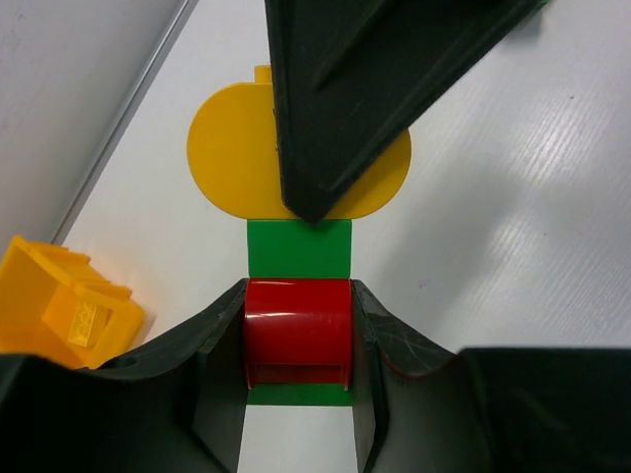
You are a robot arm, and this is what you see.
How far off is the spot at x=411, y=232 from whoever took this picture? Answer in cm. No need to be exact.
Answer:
36 centimetres
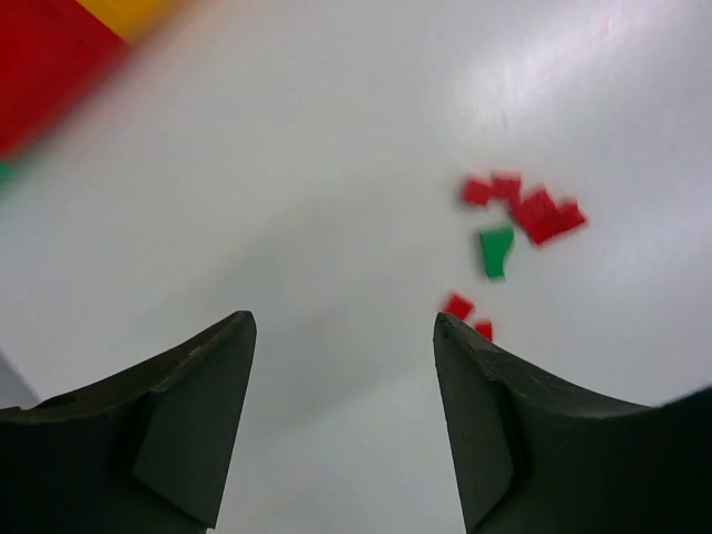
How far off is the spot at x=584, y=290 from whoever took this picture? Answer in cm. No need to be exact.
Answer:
27 centimetres
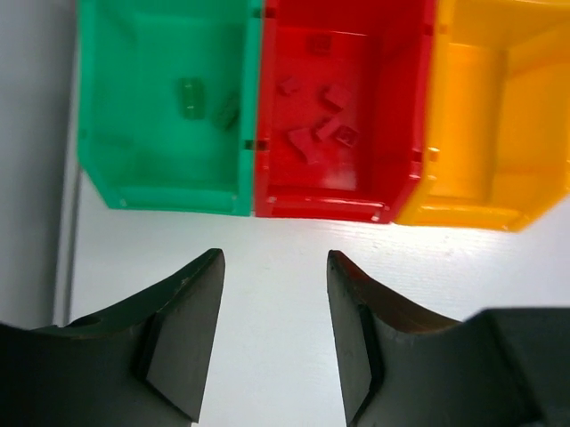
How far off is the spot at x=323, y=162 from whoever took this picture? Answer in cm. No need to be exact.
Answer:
32 centimetres
